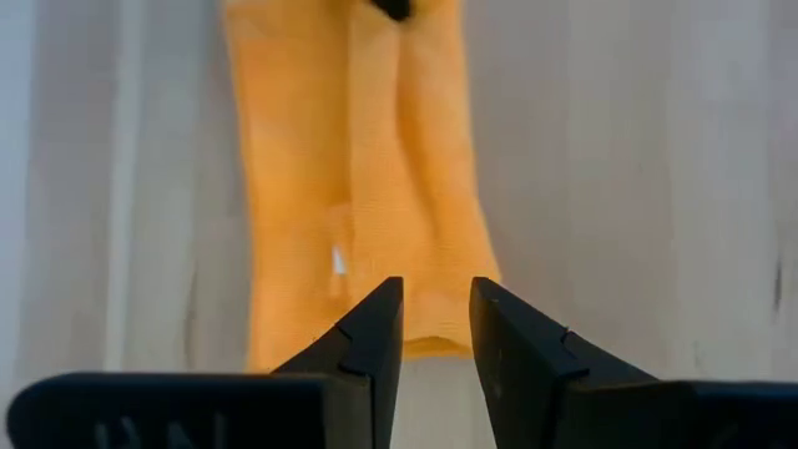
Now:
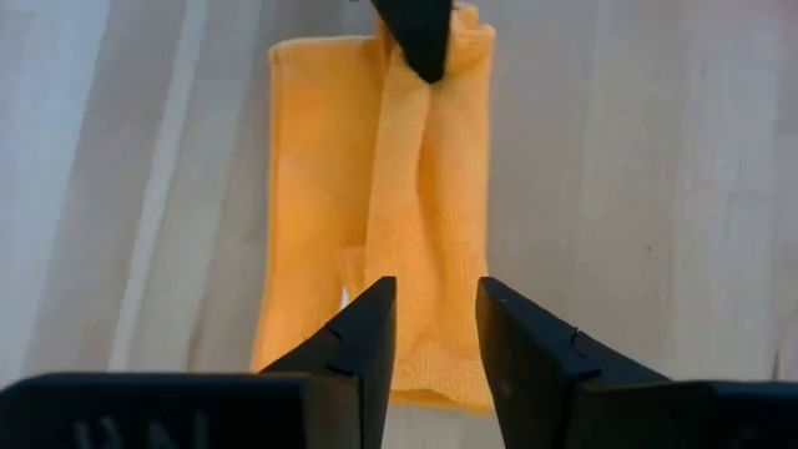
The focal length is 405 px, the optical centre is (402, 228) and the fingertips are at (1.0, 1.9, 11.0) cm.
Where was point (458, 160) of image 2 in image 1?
[437, 101]
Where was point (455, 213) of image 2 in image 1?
[441, 159]
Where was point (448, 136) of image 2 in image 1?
[424, 76]
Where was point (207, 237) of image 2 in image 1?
[185, 213]
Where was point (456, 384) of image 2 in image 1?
[459, 327]
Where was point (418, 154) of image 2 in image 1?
[394, 93]
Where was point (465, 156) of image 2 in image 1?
[444, 96]
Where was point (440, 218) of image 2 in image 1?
[426, 165]
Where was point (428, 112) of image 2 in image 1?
[399, 52]
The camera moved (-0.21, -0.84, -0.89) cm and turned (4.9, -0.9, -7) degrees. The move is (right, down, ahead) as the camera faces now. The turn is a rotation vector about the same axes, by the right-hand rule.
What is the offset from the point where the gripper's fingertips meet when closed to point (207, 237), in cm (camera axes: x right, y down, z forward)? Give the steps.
Same point in image 1: (185, 213)
Lens distortion: small
Corrected for the turn = (185, 213) rotated by (-4.9, 0.9, 7) degrees = (195, 222)
Parallax in y = 222 - 237 = -15 px
Pixels from centre = 222 - 228 = -6 px
Depth = (focal length * move down - pixels from centre * move ahead) / parallax = (405 * (-0.84) - (-6) * (-0.89)) / (-15) = (-340.2 - 5.34) / (-15) = -345.54 / (-15) = 23.0 cm
Right of the camera = (x - centre x) * depth / focal length = (207 - 402) * 23.0 / 405 = -11.1 cm
Down from the camera = (y - centre y) * depth / focal length = (237 - 228) * 23.0 / 405 = 0.5 cm
From the fingertips = (right, down, depth) - fingertips = (-11.1, 0.5, 23.0) - (1.0, 1.9, 11.0) = (-12.1, -1.4, 12.0) cm
Would the fingertips close on that exact spot? no
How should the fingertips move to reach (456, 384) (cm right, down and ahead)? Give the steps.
Same point in image 1: (459, 327)
Lens distortion: small, but the shift is too small to rely on once the turn is undone
Depth ≈ 17.7 cm
Right of the camera = (x - centre x) * depth / focal length = (456 - 402) * 17.7 / 405 = 2.4 cm
Down from the camera = (y - centre y) * depth / focal length = (384 - 228) * 17.7 / 405 = 6.8 cm
From the fingertips = (right, down, depth) - fingertips = (2.4, 6.8, 17.7) - (1.0, 1.9, 11.0) = (1.4, 4.9, 6.7) cm
Would the fingertips close on that exact spot? no
